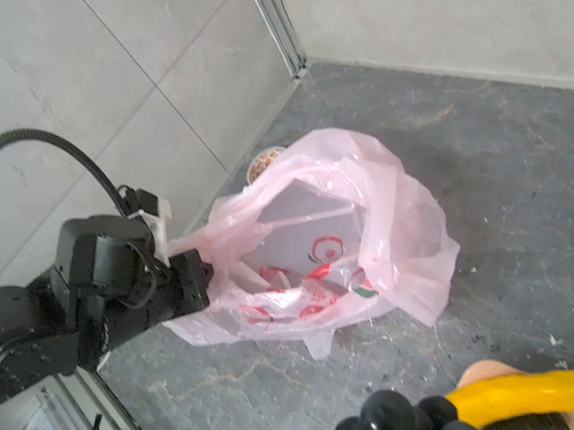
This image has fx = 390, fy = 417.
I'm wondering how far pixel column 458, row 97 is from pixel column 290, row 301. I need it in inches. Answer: 16.2
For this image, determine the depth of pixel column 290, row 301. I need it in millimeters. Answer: 483
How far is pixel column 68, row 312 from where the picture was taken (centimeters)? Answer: 33.7
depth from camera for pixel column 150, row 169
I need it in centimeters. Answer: 75.2
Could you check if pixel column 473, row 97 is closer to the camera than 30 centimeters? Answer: No
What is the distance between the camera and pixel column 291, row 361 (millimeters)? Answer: 513
